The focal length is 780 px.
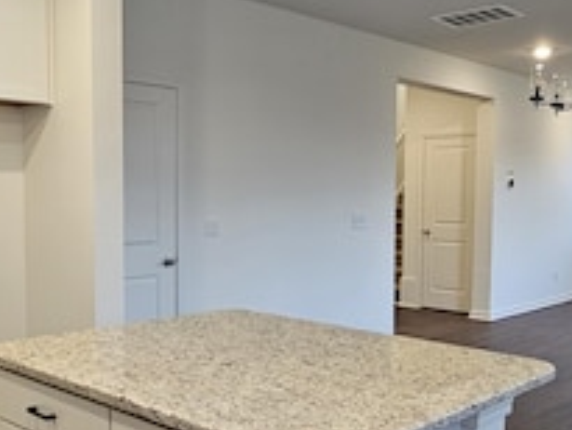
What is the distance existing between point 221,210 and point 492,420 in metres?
3.33

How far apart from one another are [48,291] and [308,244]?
2.28 m

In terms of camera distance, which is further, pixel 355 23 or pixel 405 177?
pixel 405 177

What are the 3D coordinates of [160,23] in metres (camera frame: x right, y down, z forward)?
(-0.74, -1.11, 4.60)

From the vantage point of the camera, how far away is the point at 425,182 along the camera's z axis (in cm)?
882

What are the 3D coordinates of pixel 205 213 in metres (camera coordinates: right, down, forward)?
(-0.51, 0.00, 4.87)

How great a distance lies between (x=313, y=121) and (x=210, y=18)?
1145mm

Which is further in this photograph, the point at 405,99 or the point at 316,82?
the point at 405,99

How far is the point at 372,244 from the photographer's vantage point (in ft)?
20.9

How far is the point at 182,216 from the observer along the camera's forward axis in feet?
15.5

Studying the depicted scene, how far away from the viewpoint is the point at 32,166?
391 centimetres

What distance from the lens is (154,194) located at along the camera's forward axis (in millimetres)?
4566

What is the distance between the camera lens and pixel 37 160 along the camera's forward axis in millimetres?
3868

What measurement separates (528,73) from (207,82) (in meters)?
4.58

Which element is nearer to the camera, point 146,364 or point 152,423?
point 152,423

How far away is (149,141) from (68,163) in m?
0.90

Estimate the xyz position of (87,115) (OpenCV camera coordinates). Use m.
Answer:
(-0.91, -0.45, 3.57)

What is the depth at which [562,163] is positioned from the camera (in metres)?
9.13

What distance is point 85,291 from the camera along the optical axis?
11.8 ft

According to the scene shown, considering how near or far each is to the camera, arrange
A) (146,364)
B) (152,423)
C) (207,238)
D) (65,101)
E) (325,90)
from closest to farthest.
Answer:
1. (152,423)
2. (146,364)
3. (65,101)
4. (207,238)
5. (325,90)

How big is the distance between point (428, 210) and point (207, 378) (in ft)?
23.4

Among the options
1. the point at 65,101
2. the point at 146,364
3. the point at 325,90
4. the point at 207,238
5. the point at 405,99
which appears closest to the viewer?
the point at 146,364

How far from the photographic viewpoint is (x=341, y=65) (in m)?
5.90
